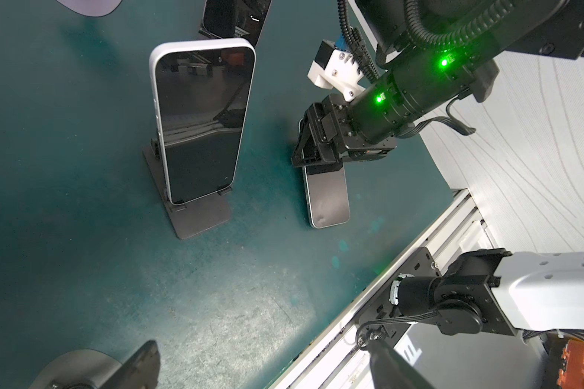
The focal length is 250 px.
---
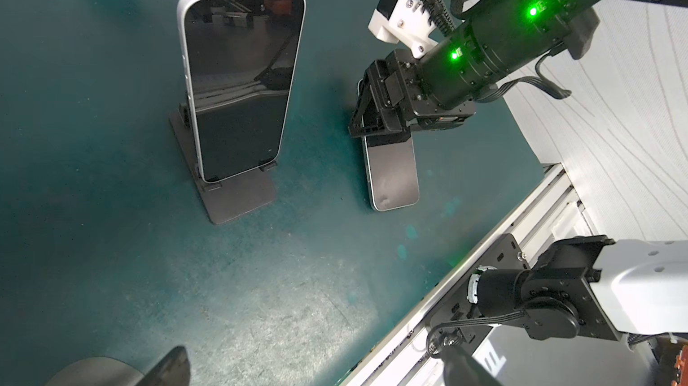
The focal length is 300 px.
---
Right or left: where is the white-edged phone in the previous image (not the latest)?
left
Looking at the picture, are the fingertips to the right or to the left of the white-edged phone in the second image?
right
